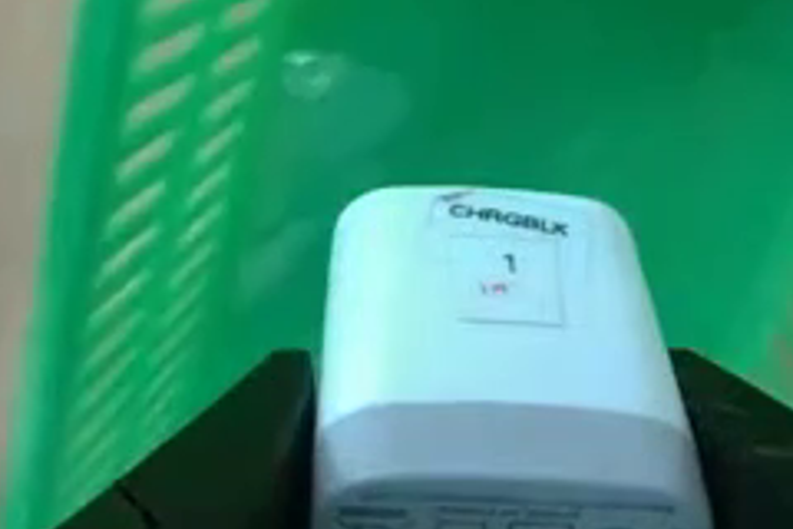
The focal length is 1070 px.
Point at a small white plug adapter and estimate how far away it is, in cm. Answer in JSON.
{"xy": [503, 481], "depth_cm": 8.0}
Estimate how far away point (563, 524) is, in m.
0.082
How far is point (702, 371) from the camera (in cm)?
10.0
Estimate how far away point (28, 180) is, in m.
0.185
